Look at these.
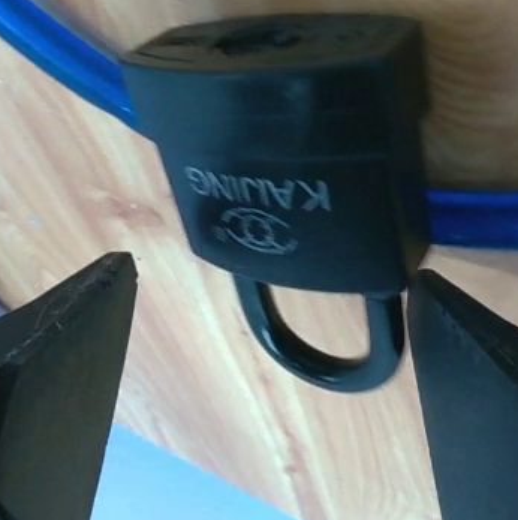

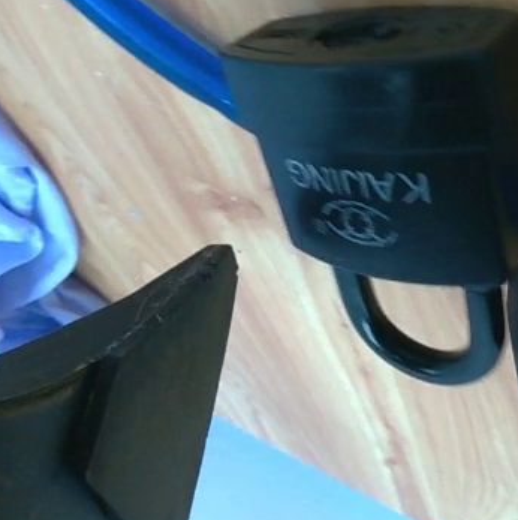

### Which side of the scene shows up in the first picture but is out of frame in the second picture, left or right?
right

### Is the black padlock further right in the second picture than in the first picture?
yes

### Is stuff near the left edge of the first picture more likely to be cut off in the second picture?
no

